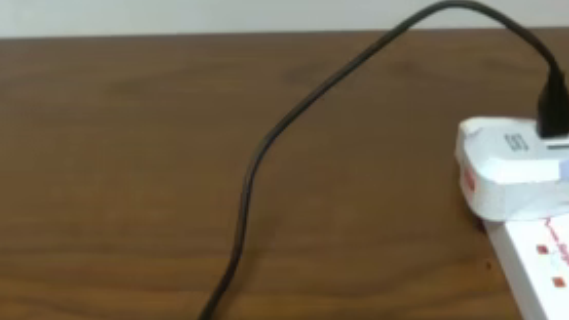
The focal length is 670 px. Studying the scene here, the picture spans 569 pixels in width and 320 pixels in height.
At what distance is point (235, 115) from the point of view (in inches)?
19.44

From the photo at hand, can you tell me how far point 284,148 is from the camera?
0.457 meters

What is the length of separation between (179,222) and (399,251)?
128mm

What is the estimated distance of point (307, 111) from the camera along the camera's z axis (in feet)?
1.635

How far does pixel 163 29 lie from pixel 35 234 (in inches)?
11.29

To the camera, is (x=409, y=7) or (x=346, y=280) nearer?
(x=346, y=280)

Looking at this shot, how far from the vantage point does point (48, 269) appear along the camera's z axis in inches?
14.32

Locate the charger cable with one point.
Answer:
(245, 202)

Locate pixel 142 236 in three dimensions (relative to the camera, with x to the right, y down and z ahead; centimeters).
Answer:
(-8.0, 4.4, 38.4)

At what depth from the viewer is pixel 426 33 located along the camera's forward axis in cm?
61.2

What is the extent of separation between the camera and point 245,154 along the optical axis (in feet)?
1.480

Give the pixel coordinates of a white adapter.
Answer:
(524, 156)

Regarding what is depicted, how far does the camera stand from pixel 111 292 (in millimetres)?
347

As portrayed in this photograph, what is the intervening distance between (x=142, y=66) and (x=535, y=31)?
35.9 cm

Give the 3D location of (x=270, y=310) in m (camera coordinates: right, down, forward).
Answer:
(-0.007, 0.075, 0.334)

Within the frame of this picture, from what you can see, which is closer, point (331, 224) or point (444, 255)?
point (444, 255)

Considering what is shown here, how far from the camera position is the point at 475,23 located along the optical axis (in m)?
0.617

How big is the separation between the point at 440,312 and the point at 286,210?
0.113 metres

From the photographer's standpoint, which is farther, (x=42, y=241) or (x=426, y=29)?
(x=426, y=29)
